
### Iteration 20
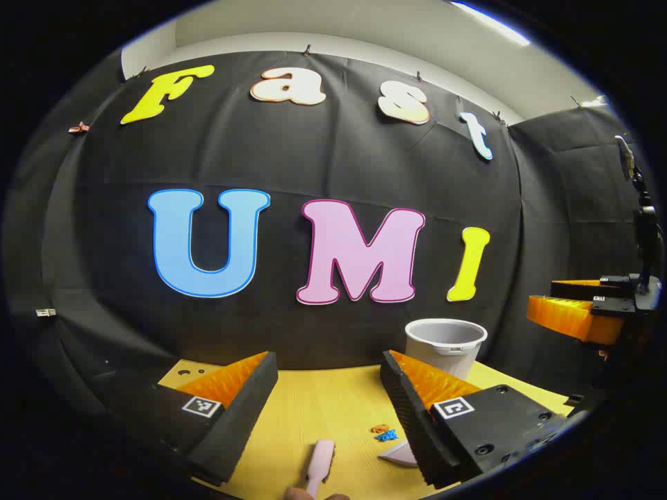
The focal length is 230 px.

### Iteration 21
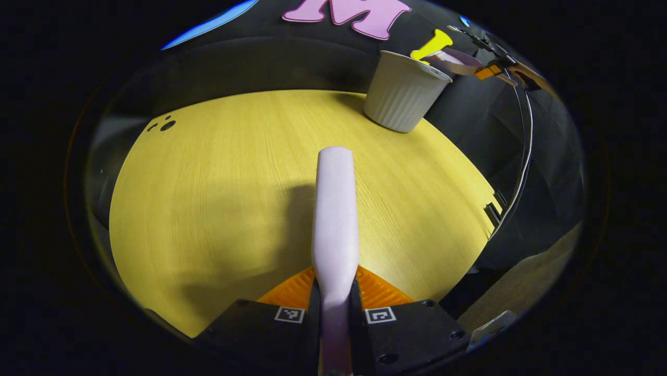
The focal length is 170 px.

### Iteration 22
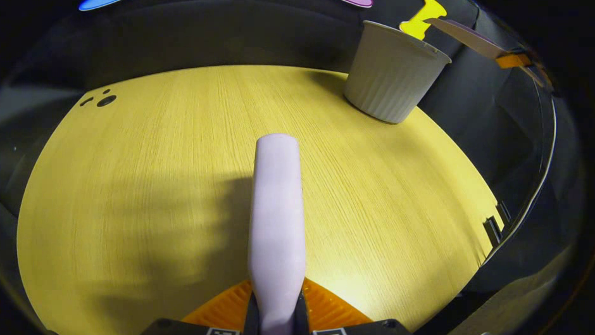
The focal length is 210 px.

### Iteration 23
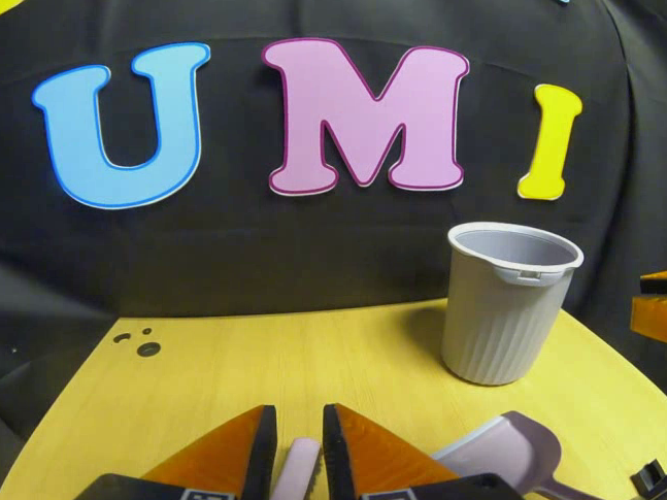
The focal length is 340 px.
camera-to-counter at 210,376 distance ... 41.4 cm
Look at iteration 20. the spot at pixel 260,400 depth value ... 9.8 cm
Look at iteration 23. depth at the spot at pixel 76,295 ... 46.9 cm
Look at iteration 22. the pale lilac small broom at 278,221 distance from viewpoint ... 11.6 cm
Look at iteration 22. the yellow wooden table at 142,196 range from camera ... 18.4 cm
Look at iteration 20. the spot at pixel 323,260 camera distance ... 56.2 cm
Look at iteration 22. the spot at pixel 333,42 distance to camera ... 46.8 cm
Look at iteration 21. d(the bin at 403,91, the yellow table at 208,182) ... 46.1 cm
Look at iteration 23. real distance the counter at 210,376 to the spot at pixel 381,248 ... 33.1 cm
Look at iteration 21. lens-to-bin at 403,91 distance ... 31.1 cm
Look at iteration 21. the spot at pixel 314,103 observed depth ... 41.5 cm
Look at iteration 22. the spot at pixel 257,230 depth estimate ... 11.3 cm
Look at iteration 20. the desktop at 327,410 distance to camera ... 43.1 cm
